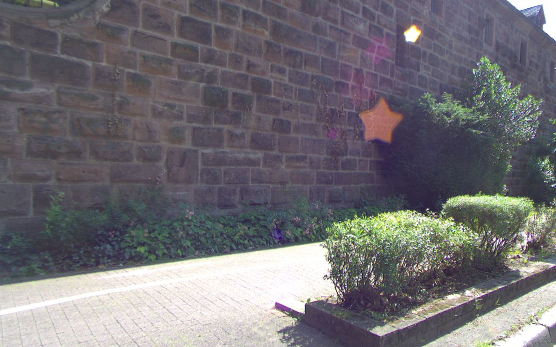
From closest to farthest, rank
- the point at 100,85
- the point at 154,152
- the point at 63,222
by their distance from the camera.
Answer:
the point at 63,222 < the point at 100,85 < the point at 154,152

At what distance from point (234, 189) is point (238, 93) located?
1.97 metres

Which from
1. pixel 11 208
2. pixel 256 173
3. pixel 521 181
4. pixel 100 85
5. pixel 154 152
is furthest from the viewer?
pixel 521 181

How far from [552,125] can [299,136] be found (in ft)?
57.3

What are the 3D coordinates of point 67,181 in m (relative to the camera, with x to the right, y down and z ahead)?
(-3.37, 0.12, 6.34)

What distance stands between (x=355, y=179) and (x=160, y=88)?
5.72 meters

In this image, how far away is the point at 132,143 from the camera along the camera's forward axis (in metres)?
6.97

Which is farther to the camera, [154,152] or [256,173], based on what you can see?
[256,173]

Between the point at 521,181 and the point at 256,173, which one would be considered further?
the point at 521,181

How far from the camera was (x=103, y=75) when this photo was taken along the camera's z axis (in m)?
6.59

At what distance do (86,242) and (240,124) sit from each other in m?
3.80

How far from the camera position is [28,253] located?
206 inches

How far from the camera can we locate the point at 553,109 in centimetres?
2066

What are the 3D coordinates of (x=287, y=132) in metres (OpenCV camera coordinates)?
(0.23, -0.94, 9.06)

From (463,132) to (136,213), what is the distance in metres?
9.23

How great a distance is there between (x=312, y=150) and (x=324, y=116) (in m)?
0.96

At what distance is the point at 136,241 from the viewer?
5771 millimetres

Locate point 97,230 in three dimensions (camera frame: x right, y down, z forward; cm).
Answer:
(-274, 84, 599)

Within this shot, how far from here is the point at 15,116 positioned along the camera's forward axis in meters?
5.91

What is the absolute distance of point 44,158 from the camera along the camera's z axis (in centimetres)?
616

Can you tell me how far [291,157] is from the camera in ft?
29.9

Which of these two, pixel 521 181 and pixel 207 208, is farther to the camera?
pixel 521 181

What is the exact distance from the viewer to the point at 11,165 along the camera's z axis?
5.91 m
